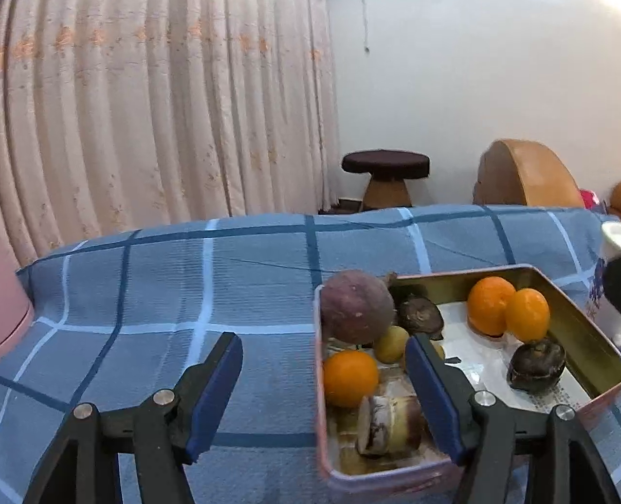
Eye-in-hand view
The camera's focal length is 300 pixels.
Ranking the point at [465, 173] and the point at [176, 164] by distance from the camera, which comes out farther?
the point at [465, 173]

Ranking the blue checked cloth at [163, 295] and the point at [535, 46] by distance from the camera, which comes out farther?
the point at [535, 46]

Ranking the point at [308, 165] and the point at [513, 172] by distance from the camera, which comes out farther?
the point at [308, 165]

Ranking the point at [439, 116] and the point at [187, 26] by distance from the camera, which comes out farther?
the point at [439, 116]

